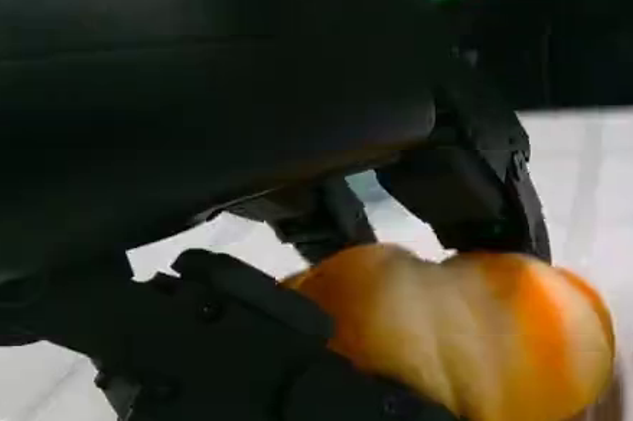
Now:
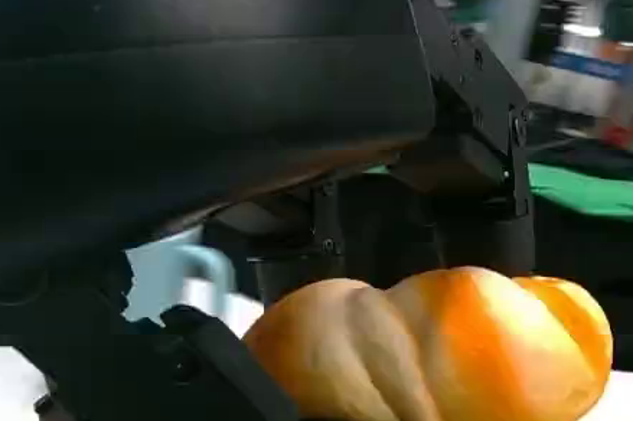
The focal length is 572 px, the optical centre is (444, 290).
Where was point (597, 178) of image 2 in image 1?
out of view
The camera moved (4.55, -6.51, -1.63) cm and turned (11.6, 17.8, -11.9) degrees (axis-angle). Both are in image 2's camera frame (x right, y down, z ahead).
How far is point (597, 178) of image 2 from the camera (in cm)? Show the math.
In image 1: out of view, so can't triangulate
Depth by eye: about 93.9 cm
